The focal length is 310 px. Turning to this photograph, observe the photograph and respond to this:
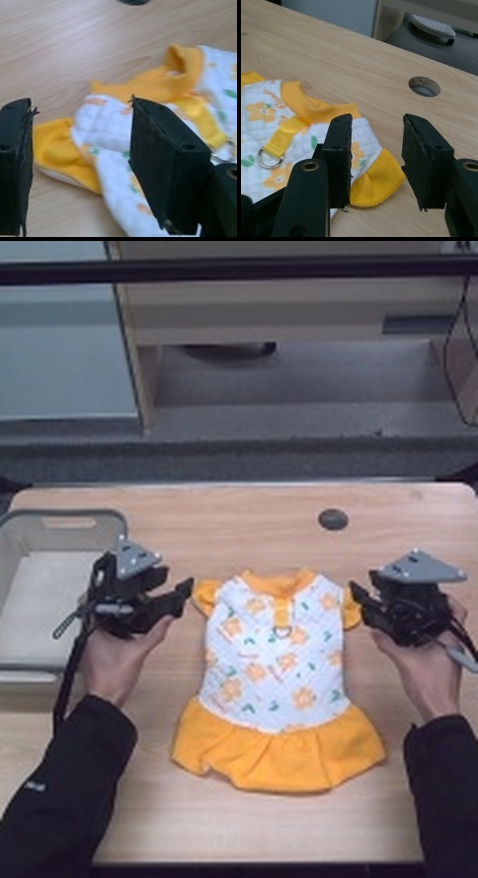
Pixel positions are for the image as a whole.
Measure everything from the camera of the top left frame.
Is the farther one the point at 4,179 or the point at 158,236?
the point at 158,236

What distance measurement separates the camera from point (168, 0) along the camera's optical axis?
39.7 cm

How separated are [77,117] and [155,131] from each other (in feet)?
0.513

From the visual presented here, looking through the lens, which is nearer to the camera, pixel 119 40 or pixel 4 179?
pixel 4 179

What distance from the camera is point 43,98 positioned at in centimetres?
26.5

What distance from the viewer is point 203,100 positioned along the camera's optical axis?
0.264 m

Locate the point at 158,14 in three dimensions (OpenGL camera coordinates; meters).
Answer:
(0.044, 0.122, -0.374)

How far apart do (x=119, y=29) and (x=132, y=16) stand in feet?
0.102

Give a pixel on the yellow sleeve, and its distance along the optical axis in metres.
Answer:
(65,152), 0.220 metres

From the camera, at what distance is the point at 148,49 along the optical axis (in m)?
0.331

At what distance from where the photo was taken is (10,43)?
0.304 metres

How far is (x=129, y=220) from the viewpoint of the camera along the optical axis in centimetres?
19.2

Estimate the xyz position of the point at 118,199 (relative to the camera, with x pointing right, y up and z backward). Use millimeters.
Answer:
(-1, -50, -199)

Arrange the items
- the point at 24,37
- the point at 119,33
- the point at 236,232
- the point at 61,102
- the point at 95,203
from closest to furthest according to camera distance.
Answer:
1. the point at 236,232
2. the point at 95,203
3. the point at 61,102
4. the point at 24,37
5. the point at 119,33

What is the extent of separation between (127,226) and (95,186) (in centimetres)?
3.6

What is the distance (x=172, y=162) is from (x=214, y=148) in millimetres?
177

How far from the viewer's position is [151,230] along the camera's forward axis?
0.186m

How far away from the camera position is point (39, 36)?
0.318 meters
